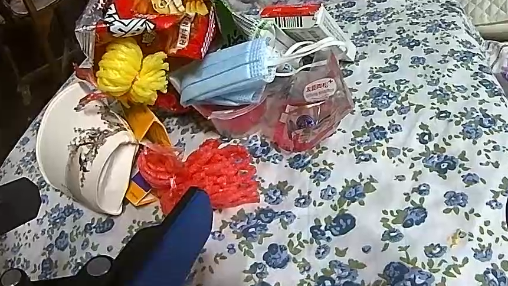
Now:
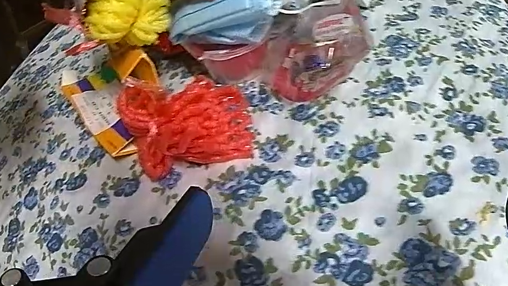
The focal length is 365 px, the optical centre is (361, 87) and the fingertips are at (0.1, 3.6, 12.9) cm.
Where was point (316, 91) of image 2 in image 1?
[310, 142]
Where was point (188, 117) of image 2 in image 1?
[204, 177]
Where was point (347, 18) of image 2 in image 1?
[331, 82]
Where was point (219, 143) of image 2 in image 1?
[230, 192]
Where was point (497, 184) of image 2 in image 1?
[466, 213]
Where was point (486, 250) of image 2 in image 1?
[456, 268]
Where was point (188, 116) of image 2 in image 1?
[204, 176]
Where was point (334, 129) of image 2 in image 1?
[326, 174]
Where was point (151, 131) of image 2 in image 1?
[171, 187]
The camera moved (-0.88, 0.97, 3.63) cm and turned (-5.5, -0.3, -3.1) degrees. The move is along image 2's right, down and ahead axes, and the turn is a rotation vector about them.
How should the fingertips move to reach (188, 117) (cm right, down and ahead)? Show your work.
Match in image 1: (204, 177)
Lens distortion: too large to triangulate
Depth by eye ≈ 15.9 cm
Right of the camera ≈ -8.2 cm
Down from the camera ≈ 1.4 cm
Offset = (right, down, depth) - fingertips = (-8.2, 1.4, 15.9) - (0.1, 3.6, 12.9) = (-8.3, -2.2, 3.0) cm
If I closed now, would that point be between the fingertips? no
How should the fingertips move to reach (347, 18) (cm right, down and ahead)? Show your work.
Match in image 1: (331, 82)
Lens distortion: small
Corrected for the turn = (331, 82) rotated by (5.5, 0.3, 3.1) degrees = (334, 45)
Disparity in y = 45 - 18 = 27 px
Pixels from centre = 45 - 87 = -42 px
Depth = (focal length · move down - pixels from centre · move ahead) / disparity = (365 · 0.97 - (-42) · 3.63) / 27 = (354.05 - (-152.46)) / 27 = 506.51 / 27 = 18.8 cm
Right of the camera = (x - centre x) · depth / focal length = (347 - 361) · 18.8 / 365 = -0.7 cm
Down from the camera = (y - centre y) · depth / focal length = (18 - 87) · 18.8 / 365 = -3.6 cm
Offset = (right, down, depth) - fingertips = (-0.7, -3.6, 18.8) - (0.1, 3.6, 12.9) = (-0.8, -7.2, 5.9) cm
If I closed now, would that point be between the fingertips? no
